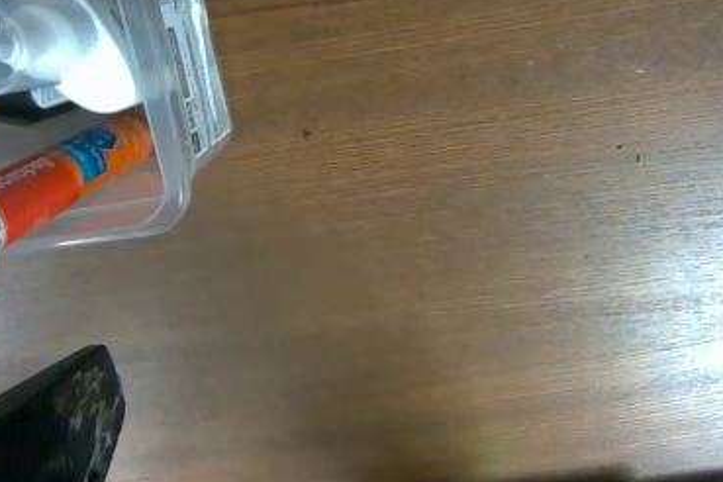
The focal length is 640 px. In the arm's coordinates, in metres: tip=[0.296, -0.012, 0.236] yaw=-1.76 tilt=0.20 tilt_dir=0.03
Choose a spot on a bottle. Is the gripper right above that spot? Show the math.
Bottle: pixel (30, 40)
Where the gripper would land: (432, 106)
Offset right in the picture: about -0.129 m
Offset up in the picture: about 0.041 m
Picture right, in the arm's axes = (cos(yaw), sin(yaw)) = (cos(-1.76), sin(-1.76)) = (-0.188, -0.982)
Picture up, in the arm's axes = (-sin(yaw), cos(yaw)) = (0.982, -0.188)
Move = offset right * picture right + offset up * picture up = -0.129 * (-0.188, -0.982) + 0.041 * (0.982, -0.188) = (0.065, 0.119) m
New position = tip + move = (0.296, -0.012) + (0.065, 0.119) = (0.361, 0.107) m
Distance to move = sqrt(0.065^2 + 0.119^2) = 0.136 m
Lined up (within 0.02 m)? 0.136 >= 0.02, so no
